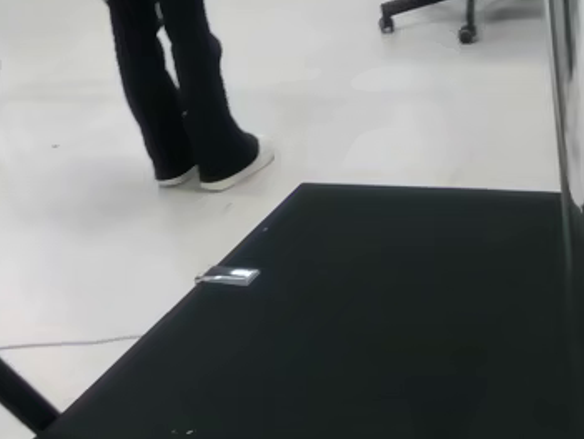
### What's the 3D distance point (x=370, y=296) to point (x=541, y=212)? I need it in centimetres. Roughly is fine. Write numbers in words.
fifteen centimetres

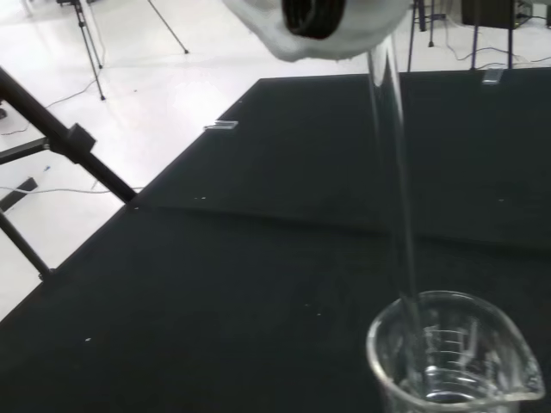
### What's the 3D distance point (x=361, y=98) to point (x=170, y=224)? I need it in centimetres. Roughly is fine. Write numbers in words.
thirty-one centimetres

